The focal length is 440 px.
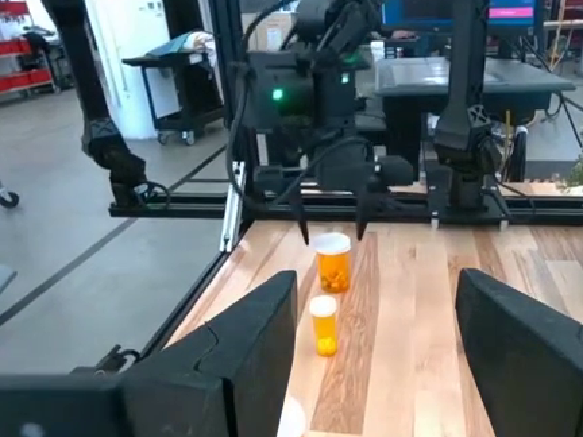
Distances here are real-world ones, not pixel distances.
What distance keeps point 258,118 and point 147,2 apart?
155.86 inches

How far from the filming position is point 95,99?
75.5cm

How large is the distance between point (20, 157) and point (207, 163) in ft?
6.512

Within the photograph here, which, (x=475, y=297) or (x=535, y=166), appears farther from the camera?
(x=535, y=166)

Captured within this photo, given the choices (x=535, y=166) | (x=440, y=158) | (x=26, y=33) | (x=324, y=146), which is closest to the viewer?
(x=324, y=146)

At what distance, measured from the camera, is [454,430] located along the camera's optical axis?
0.359 metres

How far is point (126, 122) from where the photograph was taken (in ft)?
13.249

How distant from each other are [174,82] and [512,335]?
4.106m

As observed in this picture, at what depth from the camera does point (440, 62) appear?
131.3cm

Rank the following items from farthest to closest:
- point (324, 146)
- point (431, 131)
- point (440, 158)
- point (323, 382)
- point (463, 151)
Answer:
point (431, 131) → point (440, 158) → point (463, 151) → point (324, 146) → point (323, 382)

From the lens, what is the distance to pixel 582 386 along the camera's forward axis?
57mm

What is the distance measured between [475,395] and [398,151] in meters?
0.788

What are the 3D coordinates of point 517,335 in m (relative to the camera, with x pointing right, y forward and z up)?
(0.040, 0.074, -0.021)

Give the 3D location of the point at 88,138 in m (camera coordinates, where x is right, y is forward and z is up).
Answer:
(-0.334, 0.759, 0.134)

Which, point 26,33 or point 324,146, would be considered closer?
point 324,146

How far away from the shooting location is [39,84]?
5372 mm

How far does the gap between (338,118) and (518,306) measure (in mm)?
406

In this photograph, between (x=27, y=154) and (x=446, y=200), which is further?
(x=27, y=154)

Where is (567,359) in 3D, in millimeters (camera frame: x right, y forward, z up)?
(41, 60, -21)

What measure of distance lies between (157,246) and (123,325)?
694 millimetres

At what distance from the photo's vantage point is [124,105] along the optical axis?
397.6 centimetres

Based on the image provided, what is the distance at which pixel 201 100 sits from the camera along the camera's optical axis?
3.898 meters

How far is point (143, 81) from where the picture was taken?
12.739 ft
